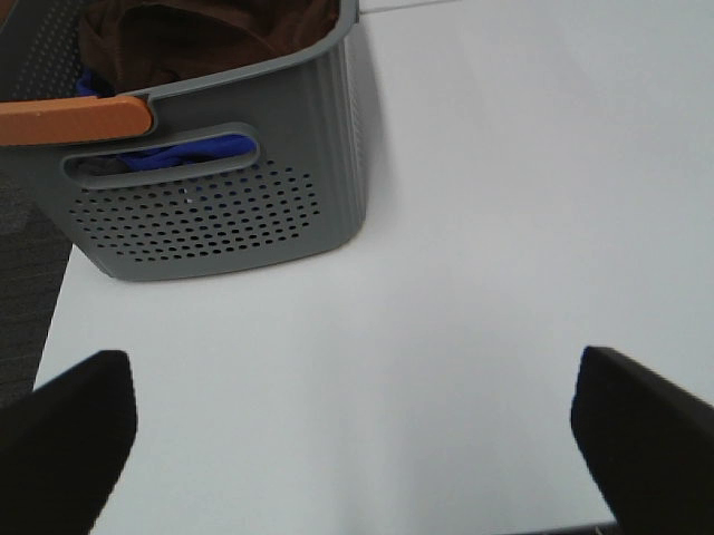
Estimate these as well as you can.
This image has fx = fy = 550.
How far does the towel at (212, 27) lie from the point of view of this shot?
About 48.7 cm
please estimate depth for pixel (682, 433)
About 8.7 cm
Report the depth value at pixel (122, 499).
About 36.2 cm
